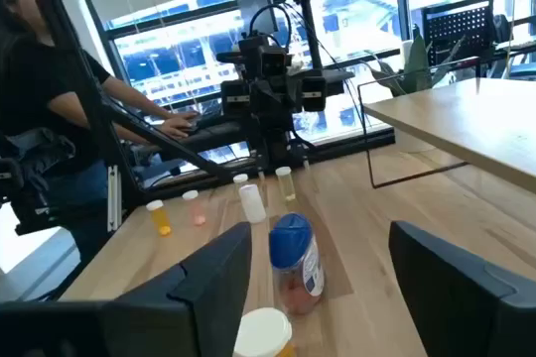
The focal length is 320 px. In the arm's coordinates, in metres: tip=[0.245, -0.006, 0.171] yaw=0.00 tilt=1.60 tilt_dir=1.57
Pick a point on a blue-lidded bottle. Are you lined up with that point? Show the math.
Blue-lidded bottle: pixel (299, 273)
Going straight down, the gripper lands: below the image
Offset right in the image: about -0.035 m
Offset up in the image: about 0.166 m
Image right, in the arm's axes = (cos(yaw), sin(yaw)) = (cos(0.00), sin(0.00)) = (1.000, 0.000)
Image up, in the arm's axes = (-sin(yaw), cos(yaw)) = (0.000, 1.000)
Move = offset right * image right + offset up * image up = -0.035 * (1.000, 0.000) + 0.166 * (0.000, 1.000) = (-0.035, 0.166) m
New position = tip + move = (0.245, -0.006) + (-0.035, 0.166) = (0.210, 0.160) m
Distance to move = sqrt((-0.035)^2 + 0.166^2) = 0.170 m
Lined up (within 0.02 m)? 0.170 >= 0.02, so no
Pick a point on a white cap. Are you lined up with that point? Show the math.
White cap: pixel (265, 332)
Going straight down, the gripper lands: below the image
Offset right in the image: about -0.059 m
Offset up in the image: about 0.088 m
Image right, in the arm's axes = (cos(yaw), sin(yaw)) = (cos(0.00), sin(0.00)) = (1.000, 0.000)
Image up, in the arm's axes = (-sin(yaw), cos(yaw)) = (0.000, 1.000)
Move = offset right * image right + offset up * image up = -0.059 * (1.000, 0.000) + 0.088 * (0.000, 1.000) = (-0.059, 0.088) m
New position = tip + move = (0.245, -0.006) + (-0.059, 0.088) = (0.186, 0.082) m
Distance to move = sqrt((-0.059)^2 + 0.088^2) = 0.106 m
Lined up (within 0.02 m)? 0.106 >= 0.02, so no
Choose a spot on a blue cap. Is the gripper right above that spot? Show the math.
Blue cap: pixel (292, 232)
Going straight down, the gripper lands: below the image
Offset right in the image: about -0.034 m
Offset up in the image: about 0.181 m
Image right, in the arm's axes = (cos(yaw), sin(yaw)) = (cos(0.00), sin(0.00)) = (1.000, 0.000)
Image up, in the arm's axes = (-sin(yaw), cos(yaw)) = (0.000, 1.000)
Move = offset right * image right + offset up * image up = -0.034 * (1.000, 0.000) + 0.181 * (0.000, 1.000) = (-0.034, 0.181) m
New position = tip + move = (0.245, -0.006) + (-0.034, 0.181) = (0.211, 0.175) m
Distance to move = sqrt((-0.034)^2 + 0.181^2) = 0.184 m
Lined up (within 0.02 m)? 0.184 >= 0.02, so no
